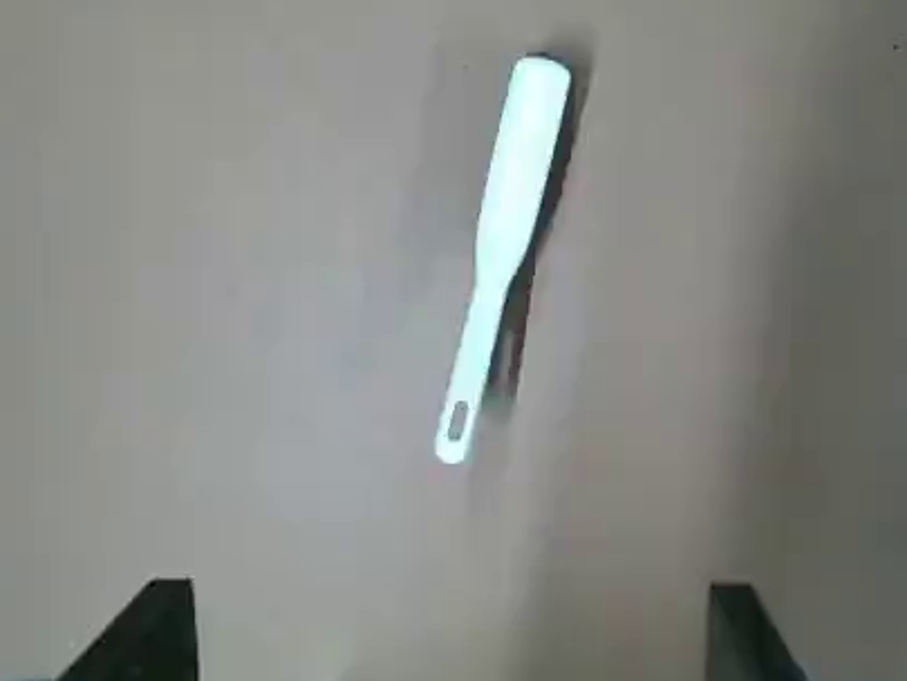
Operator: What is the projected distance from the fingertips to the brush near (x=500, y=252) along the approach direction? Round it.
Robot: 44 cm
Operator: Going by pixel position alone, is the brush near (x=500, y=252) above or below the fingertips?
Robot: above
